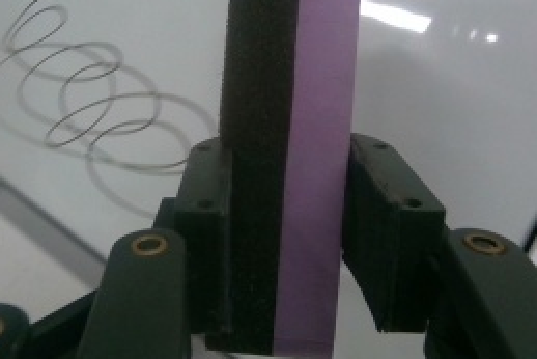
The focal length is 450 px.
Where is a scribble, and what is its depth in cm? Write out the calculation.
Position in the image: (81, 69)
Edges: (57, 152), (123, 61)
Size in pixels = √((123 - 57)² + (152 - 61)²) = 112 px
Physical size ≈ 6.3 cm
Distance = focal length · physical size / size in pixels = 450 · 6.3 / 112 = 25.3 cm
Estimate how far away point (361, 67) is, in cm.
17.7
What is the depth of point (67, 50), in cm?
25.1
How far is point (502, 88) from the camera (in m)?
0.155
